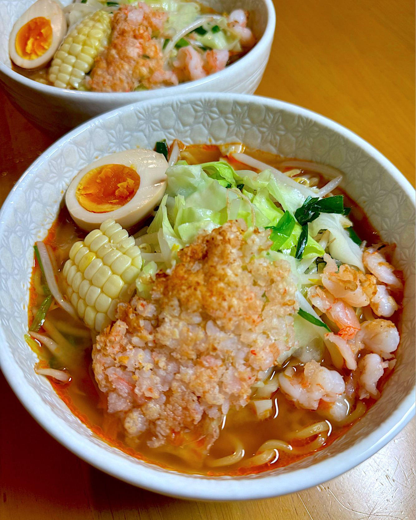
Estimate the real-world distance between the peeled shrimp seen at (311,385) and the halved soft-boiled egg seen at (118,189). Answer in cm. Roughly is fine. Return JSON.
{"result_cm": 14}
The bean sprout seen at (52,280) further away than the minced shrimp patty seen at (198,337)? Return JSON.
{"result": true}
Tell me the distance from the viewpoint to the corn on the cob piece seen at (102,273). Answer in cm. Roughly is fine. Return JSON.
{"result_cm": 27}
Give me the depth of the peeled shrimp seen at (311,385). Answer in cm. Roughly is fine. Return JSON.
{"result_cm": 25}
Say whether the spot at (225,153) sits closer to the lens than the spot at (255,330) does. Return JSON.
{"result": false}
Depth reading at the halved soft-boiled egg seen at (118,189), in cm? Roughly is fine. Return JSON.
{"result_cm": 30}
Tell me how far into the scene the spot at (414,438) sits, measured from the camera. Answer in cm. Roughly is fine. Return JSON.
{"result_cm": 29}
